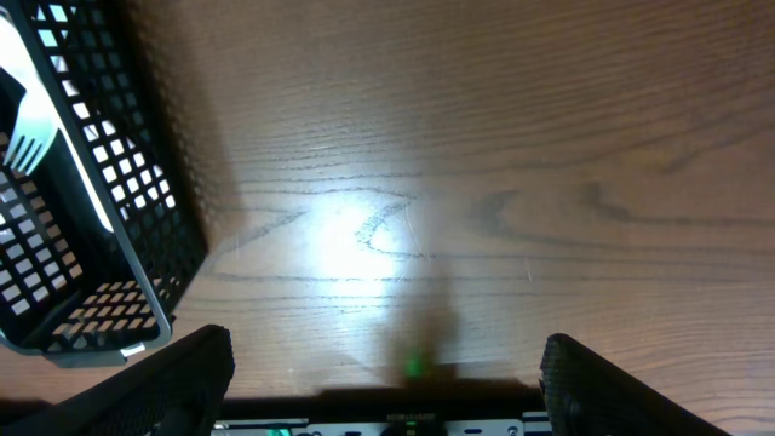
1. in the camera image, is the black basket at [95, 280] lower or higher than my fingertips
higher
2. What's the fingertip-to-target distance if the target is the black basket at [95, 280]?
33.5 cm
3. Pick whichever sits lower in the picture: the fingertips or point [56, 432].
point [56, 432]
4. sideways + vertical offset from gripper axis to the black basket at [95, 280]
left by 24.3 cm, then down by 11.3 cm
